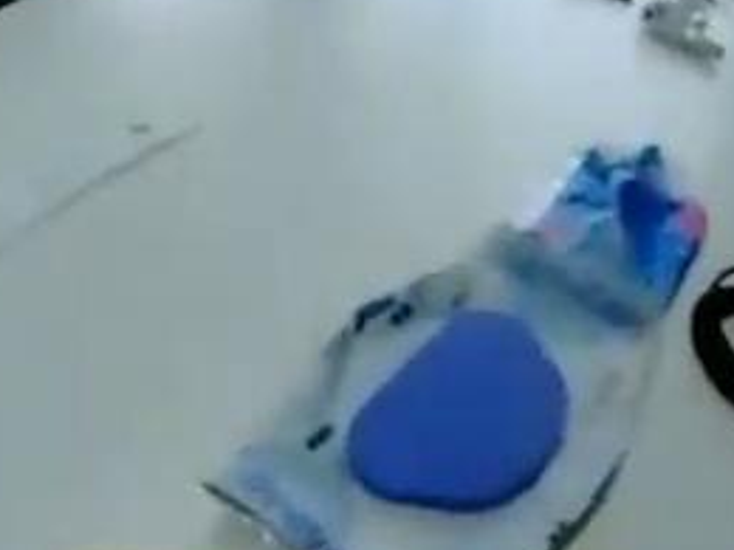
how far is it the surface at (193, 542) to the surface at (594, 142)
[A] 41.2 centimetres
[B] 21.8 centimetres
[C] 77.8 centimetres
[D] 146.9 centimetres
A

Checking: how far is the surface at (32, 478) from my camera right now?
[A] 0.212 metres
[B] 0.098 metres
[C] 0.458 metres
A

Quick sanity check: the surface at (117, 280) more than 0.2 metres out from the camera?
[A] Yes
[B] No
A

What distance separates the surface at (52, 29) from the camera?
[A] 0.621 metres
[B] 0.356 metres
A

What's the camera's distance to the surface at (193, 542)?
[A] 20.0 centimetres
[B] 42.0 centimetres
A

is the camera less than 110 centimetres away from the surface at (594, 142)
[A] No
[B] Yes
B

